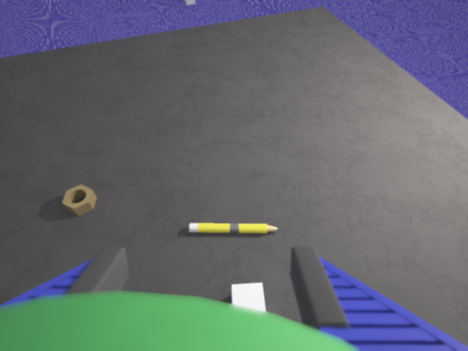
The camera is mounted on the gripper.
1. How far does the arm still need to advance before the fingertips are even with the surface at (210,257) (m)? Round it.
0.22 metres.
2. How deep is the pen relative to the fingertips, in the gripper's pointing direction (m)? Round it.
0.24 metres.
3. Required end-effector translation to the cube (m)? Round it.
0.02 metres right, 0.15 metres down, 0.16 metres forward.
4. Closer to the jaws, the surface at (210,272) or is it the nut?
The surface at (210,272).
